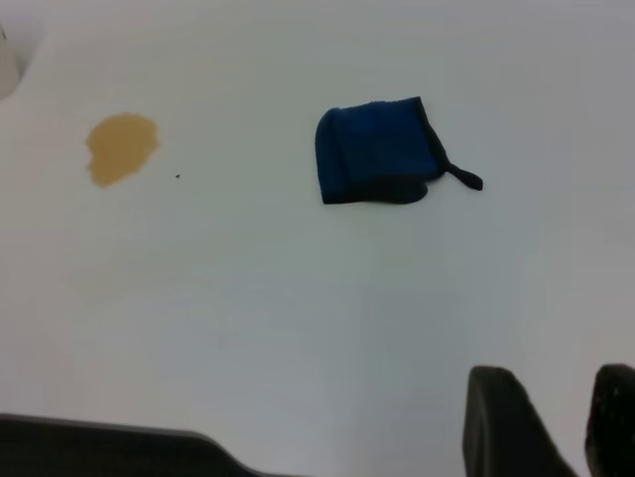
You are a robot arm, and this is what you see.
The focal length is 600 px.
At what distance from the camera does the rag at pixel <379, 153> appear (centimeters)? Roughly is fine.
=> 60 cm.
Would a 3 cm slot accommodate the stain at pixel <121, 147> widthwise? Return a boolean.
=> False
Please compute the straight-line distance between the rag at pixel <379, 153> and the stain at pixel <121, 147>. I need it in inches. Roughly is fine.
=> 10 in.
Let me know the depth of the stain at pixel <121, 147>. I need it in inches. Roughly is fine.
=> 24 in.
